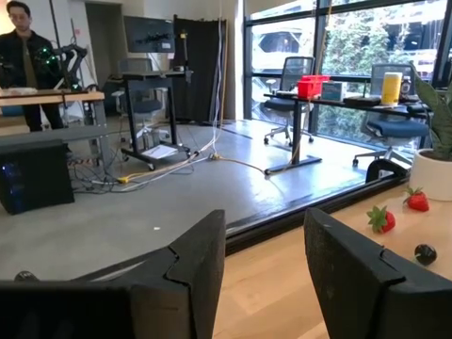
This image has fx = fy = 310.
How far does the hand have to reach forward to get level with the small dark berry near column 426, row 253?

23 cm

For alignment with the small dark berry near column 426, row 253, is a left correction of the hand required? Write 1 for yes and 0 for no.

0

